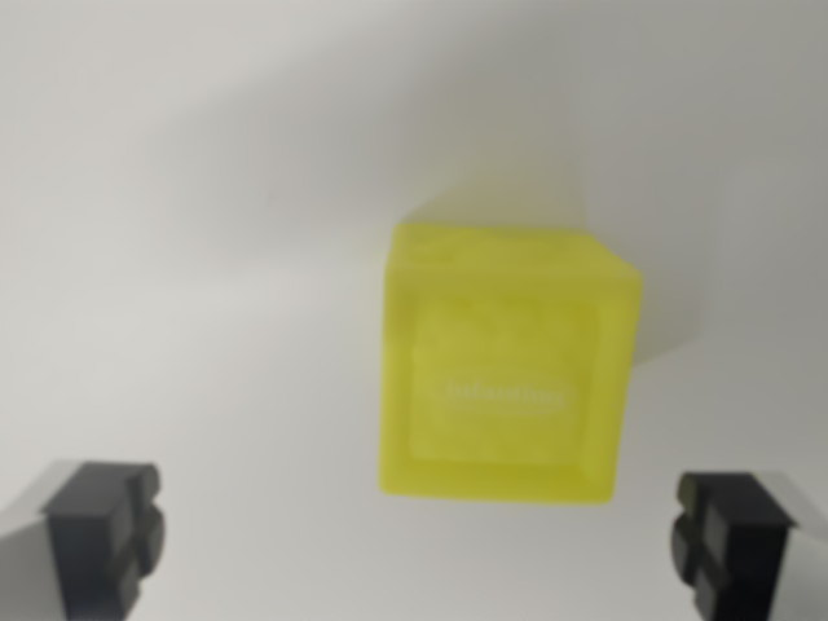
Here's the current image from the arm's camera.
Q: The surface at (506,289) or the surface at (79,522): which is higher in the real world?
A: the surface at (79,522)
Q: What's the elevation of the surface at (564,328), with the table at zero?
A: 5.4 centimeters
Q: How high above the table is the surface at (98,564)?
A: 10.2 centimeters
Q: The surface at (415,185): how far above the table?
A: 0.0 centimeters
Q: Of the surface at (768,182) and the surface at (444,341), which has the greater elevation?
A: the surface at (444,341)
